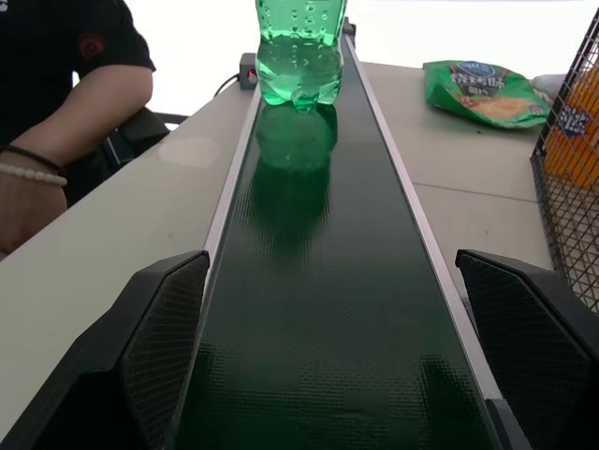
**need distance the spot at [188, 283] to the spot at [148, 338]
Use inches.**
Around 0.9in

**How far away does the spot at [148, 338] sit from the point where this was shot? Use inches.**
Around 2.5in

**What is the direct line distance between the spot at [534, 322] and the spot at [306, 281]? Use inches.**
Around 2.8in

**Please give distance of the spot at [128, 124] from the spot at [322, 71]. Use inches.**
Around 17.3in

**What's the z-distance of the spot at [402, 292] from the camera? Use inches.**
Around 4.9in

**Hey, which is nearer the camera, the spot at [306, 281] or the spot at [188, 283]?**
The spot at [188, 283]

